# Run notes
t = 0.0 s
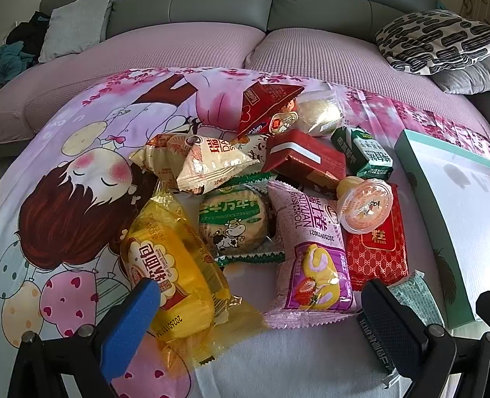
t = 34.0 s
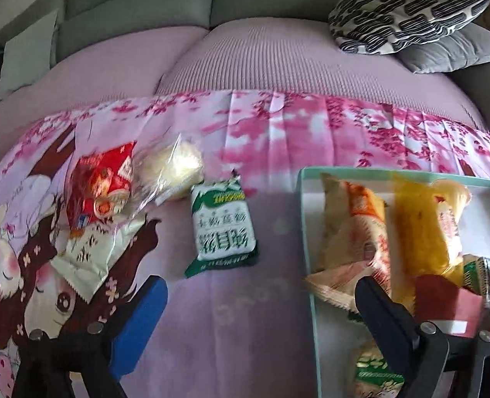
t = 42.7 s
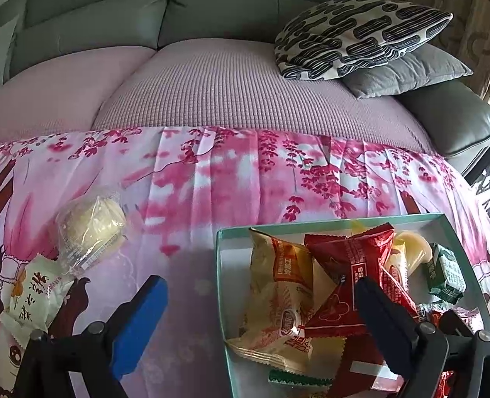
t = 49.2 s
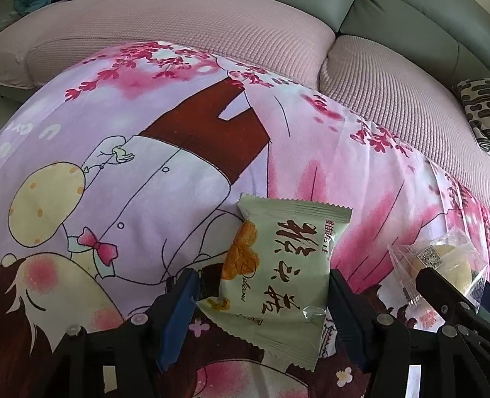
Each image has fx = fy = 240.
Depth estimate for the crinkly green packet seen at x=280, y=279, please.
4.0 inches or so.
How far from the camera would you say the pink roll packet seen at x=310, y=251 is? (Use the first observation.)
5.2 inches from the camera.
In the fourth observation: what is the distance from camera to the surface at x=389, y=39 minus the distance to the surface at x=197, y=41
Roughly 9.3 inches.
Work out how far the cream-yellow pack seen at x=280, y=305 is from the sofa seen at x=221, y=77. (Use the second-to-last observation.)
About 15.7 inches, straight-line.
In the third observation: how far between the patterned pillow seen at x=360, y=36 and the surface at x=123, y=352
Roughly 21.4 inches.
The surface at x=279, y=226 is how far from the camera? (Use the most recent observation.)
The depth is 4.5 inches.
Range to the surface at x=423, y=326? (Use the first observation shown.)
Its depth is about 2.2 inches.
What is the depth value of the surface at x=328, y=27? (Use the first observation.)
Approximately 27.6 inches.
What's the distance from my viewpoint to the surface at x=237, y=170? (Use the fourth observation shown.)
The camera is 6.0 inches from the surface at x=237, y=170.
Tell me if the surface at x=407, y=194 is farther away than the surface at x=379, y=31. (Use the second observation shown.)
No
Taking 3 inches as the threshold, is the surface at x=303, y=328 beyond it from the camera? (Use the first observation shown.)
Yes
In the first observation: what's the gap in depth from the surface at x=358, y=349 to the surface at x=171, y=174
Depth difference is 2.7 inches.
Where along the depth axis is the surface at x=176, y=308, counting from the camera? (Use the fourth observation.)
Roughly 3.1 inches from the viewpoint.
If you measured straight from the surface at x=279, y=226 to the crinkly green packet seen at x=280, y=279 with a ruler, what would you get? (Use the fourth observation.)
Approximately 1.0 inches.
